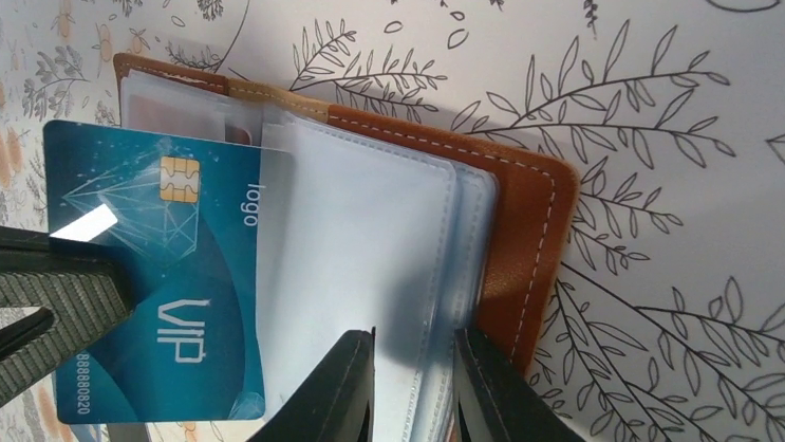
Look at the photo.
Measured left/right from the fingertips, the blue card sits 0.064 m left.
Measured from the camera, the blue card is 0.107 m away.
Judging by the wrist camera, the tool tip reaches alignment with the blue card by moving up.
